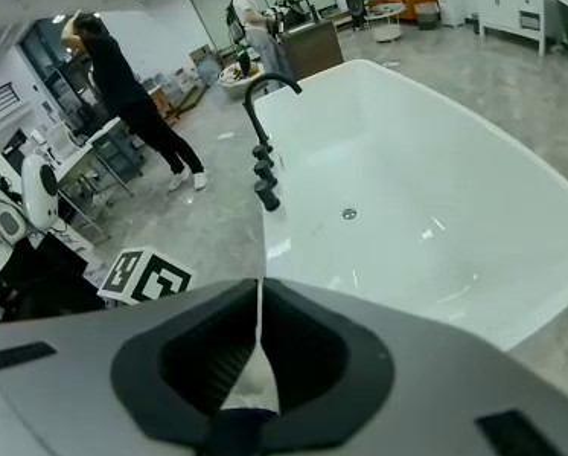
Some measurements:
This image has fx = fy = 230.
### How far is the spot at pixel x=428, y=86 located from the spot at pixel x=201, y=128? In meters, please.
2.96 m.

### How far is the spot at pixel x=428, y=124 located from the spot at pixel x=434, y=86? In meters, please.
1.54 m.

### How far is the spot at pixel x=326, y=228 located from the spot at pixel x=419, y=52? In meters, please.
2.86 m.

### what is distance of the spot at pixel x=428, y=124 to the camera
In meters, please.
0.78 m.

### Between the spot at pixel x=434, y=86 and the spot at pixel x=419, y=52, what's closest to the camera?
The spot at pixel x=434, y=86.

